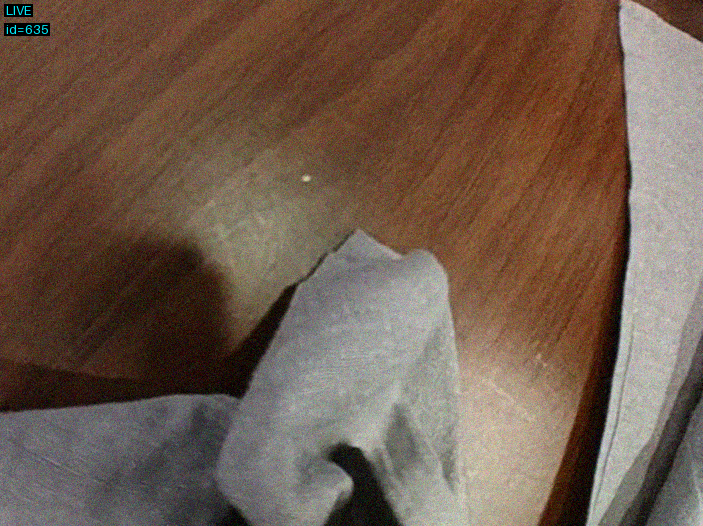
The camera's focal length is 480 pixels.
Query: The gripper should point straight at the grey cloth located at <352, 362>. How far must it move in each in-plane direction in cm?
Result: 0.7 cm to the right and 2.6 cm up
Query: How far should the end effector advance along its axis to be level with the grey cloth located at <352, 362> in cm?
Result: 0.6 cm
